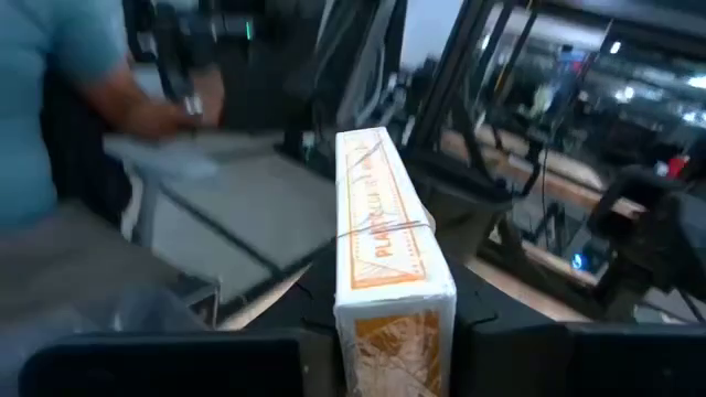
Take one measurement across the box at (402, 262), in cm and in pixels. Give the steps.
True size ≈ 2.1 cm
Edge pixels: (336, 261), (444, 263)
Size in pixels = √((444 - 336)² + (263 - 261)²) = 108 px
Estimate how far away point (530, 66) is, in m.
2.881
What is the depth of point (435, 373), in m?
0.064
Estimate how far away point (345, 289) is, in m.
0.063
